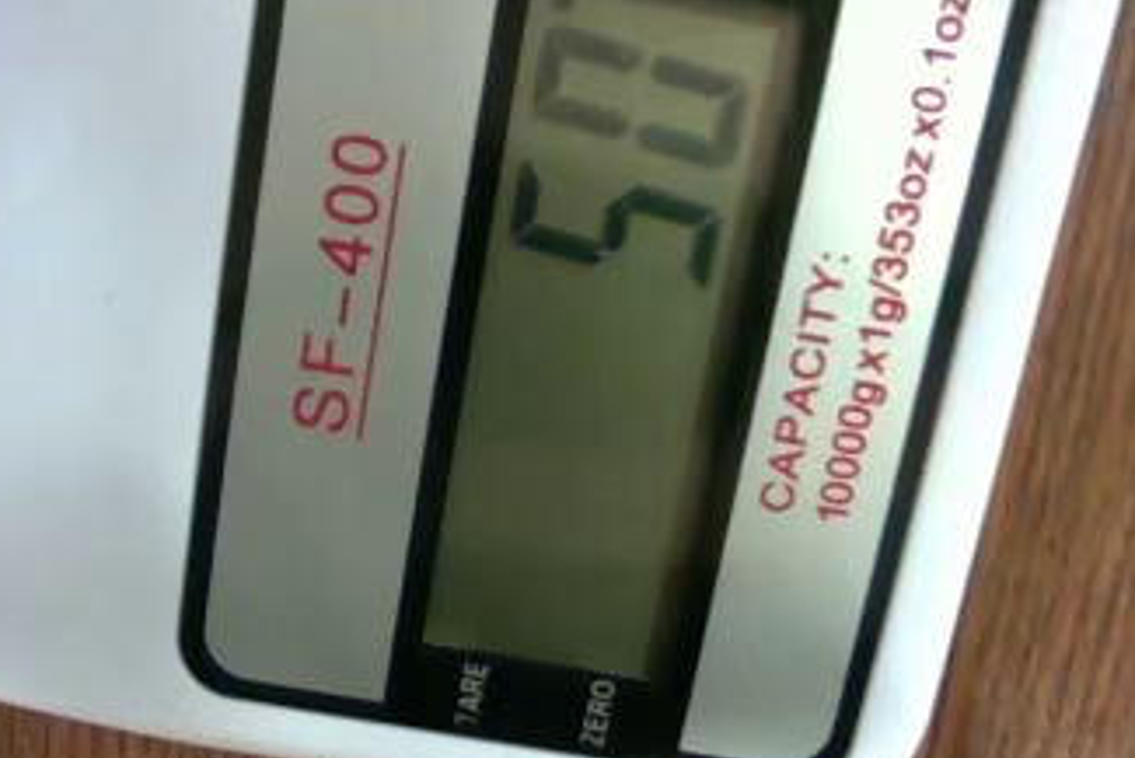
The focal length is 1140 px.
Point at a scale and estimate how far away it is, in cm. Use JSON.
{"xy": [270, 337], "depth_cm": 8.7}
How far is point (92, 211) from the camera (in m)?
0.085
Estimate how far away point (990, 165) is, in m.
0.084
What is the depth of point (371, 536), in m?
0.090
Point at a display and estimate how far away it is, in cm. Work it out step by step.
Position in the image: (658, 61)
Edge pixels: (480, 302), (728, 343)
Apparent size = √((728 - 480)² + (343 - 302)²) = 251 px
True size ≈ 1.9 cm
Distance = focal length · true size / apparent size = 1140 · 1.9 / 251 = 8.6 cm
